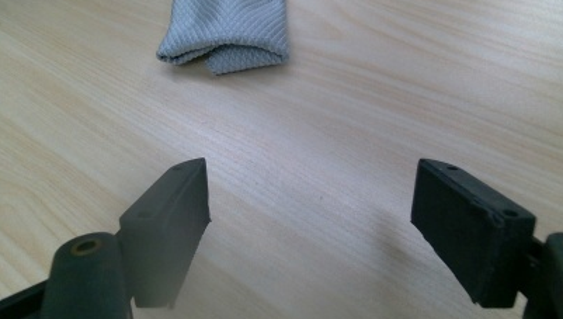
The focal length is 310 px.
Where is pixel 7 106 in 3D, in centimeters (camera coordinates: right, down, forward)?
(-15.0, -2.9, 16.8)

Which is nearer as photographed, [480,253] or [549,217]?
[480,253]

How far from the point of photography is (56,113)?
163 millimetres

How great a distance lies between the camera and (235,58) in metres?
0.154

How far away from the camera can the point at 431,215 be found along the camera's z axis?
86 millimetres

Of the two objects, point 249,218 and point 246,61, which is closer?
point 249,218

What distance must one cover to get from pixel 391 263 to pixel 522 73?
11.6 centimetres

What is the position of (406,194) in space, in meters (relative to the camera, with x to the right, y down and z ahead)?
(0.052, 0.015, 0.127)

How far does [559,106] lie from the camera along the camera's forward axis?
0.138 meters

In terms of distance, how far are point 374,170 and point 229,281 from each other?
0.248 ft

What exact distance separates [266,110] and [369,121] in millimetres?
50

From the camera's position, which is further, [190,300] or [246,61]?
[246,61]

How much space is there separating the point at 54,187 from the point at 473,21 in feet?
0.755

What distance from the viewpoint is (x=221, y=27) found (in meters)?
0.149

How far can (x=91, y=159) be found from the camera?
0.148 meters

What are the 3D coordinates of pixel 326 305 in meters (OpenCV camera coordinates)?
(0.017, 0.054, 0.113)

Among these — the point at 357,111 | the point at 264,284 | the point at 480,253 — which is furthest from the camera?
the point at 357,111

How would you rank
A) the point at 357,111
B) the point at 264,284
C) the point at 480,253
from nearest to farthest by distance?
the point at 480,253, the point at 264,284, the point at 357,111

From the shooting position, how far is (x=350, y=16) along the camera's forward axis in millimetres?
173

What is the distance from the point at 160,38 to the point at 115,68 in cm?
3.1

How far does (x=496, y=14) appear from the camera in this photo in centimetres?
16.4

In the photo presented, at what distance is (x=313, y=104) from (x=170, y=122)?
0.072 m

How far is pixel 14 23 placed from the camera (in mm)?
197
